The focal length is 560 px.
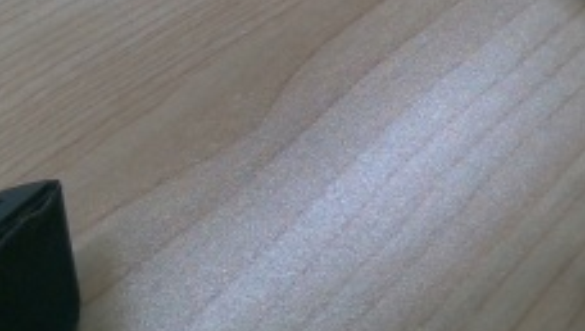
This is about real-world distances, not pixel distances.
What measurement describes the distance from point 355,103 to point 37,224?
64 mm

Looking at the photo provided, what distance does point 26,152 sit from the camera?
110mm

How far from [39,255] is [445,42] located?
8.9cm

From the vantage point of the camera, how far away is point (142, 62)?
0.119 m

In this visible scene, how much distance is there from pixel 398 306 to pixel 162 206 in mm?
47

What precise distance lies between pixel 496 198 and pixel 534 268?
1.5 centimetres

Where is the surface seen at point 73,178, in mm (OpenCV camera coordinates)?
(-41, 3, 107)

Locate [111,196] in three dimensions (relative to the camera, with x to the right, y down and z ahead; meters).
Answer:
(-0.034, 0.006, 0.105)

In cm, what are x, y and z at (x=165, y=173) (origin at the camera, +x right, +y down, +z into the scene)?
(-2.4, 0.2, 10.7)

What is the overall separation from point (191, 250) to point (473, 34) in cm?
7.5

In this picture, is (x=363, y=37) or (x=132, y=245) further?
(x=363, y=37)

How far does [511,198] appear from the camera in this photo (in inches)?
4.06

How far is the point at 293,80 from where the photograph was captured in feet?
0.381

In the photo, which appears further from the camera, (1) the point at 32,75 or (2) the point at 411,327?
(1) the point at 32,75

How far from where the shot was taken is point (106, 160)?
0.109 m

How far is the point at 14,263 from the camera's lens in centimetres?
7.0

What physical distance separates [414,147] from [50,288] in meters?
0.069

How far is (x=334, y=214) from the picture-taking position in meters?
0.103

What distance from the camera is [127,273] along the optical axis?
0.323 ft

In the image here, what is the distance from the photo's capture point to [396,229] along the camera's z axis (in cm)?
10.1

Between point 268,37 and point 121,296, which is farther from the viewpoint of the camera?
point 268,37
